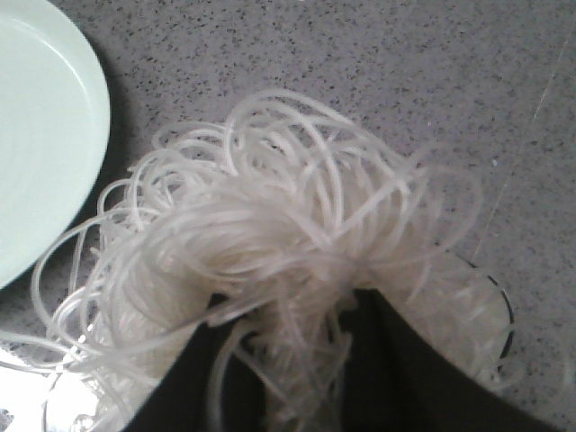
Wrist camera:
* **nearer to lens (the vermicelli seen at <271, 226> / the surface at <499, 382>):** The vermicelli seen at <271, 226>.
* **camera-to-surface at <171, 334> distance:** 119 mm.
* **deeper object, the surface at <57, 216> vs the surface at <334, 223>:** The surface at <57, 216>.
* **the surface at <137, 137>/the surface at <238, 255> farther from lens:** The surface at <137, 137>.
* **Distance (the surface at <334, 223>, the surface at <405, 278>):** 26 mm.
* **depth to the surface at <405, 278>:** 130 mm.
